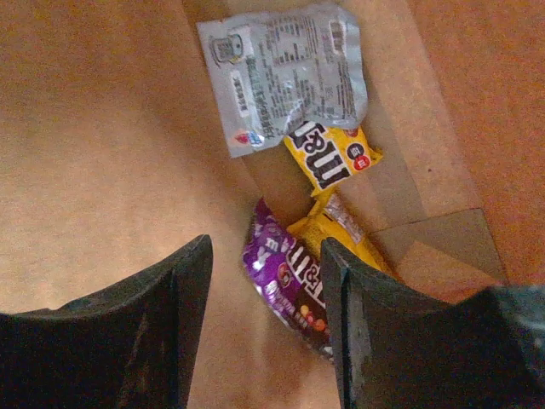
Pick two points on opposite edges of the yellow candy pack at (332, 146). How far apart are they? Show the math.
Actual span ~ 5.2 cm
Opposite edges: (299, 165), (362, 131)
Span in pixels = sqrt((362 - 299)**2 + (165 - 131)**2) = 72 px
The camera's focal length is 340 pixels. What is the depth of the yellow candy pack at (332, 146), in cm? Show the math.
Depth = focal length * actual span / span in pixels = 340 * 5.2 / 72 = 24.6 cm
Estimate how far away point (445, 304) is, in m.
0.071
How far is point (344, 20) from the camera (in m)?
0.219
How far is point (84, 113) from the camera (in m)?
0.144
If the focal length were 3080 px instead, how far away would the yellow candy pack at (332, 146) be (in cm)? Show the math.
Depth = focal length * actual span / span in pixels = 3080 * 5.2 / 72 = 222.4 cm
